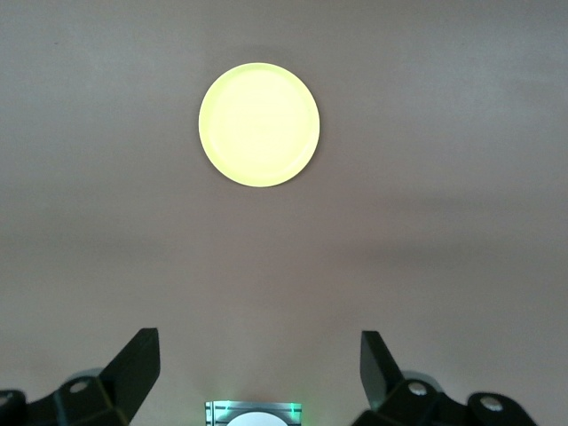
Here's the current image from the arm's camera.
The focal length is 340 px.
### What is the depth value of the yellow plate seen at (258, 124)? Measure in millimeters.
The camera is 540 mm from the yellow plate seen at (258, 124).

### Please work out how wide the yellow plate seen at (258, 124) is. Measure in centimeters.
I'd put it at 18.8 cm.

